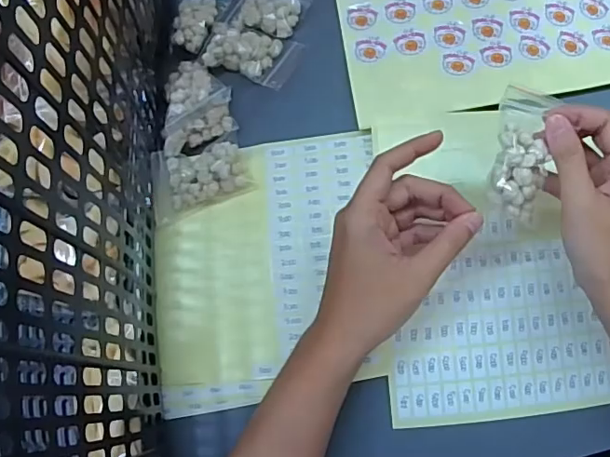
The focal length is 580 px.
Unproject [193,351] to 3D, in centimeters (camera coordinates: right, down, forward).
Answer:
(-8.2, 8.6, 39.7)

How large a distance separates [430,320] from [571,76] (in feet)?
0.674

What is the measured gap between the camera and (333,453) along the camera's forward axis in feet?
1.167

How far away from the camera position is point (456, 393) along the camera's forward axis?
1.140 feet

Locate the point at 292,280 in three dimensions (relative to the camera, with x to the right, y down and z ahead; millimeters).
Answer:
(-9, 35, 385)

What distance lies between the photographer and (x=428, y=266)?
307 mm

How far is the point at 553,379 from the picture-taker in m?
0.336

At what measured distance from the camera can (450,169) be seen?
1.228 ft

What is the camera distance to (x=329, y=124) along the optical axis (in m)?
0.410

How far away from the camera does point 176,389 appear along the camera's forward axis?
0.388 m

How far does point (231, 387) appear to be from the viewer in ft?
1.240

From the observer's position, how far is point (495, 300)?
1.169ft

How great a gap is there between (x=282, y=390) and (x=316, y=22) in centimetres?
27.8

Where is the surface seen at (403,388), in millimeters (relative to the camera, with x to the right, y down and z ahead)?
(59, 103, 355)

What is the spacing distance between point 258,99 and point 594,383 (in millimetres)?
313
